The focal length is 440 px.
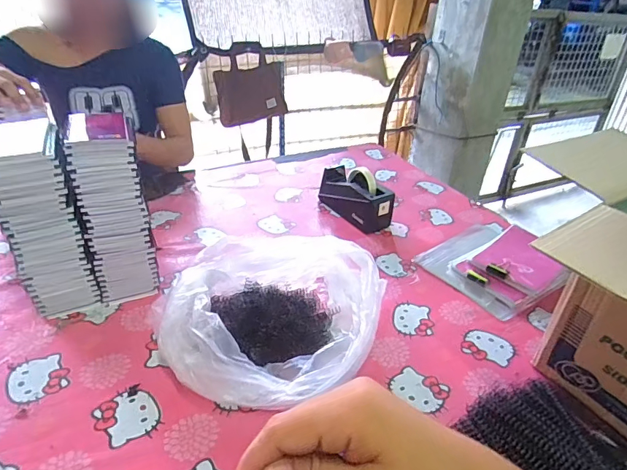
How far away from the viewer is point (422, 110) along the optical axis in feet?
7.542

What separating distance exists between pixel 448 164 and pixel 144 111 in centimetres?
153.1

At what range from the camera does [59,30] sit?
3.585 feet

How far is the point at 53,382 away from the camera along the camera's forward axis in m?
0.634

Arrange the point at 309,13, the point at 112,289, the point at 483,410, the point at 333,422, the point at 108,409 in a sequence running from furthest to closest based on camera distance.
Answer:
1. the point at 309,13
2. the point at 112,289
3. the point at 108,409
4. the point at 483,410
5. the point at 333,422

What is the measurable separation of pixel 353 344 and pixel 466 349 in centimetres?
21.3

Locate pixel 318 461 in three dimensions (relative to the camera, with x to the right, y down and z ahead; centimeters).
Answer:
(0.3, 11.0, 21.3)

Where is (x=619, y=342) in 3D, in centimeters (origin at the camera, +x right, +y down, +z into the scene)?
(40.2, 14.1, 55.5)

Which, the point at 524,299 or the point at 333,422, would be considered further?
the point at 524,299

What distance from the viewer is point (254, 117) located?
1813mm

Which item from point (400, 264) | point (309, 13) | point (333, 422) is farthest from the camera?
point (309, 13)

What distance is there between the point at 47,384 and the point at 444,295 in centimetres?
66.2

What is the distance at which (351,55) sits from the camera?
6.382 ft

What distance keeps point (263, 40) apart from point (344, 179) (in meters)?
0.994

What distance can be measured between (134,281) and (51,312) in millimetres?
131

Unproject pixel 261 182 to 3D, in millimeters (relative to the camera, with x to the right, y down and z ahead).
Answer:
(-141, -144, 1209)

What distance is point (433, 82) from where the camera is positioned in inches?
85.68

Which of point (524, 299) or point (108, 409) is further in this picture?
point (524, 299)

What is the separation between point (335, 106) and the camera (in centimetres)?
208.6

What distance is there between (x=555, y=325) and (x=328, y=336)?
0.343 metres

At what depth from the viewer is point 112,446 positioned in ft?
1.823

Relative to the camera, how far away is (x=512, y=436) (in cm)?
51.1

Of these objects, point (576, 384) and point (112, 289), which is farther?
point (112, 289)
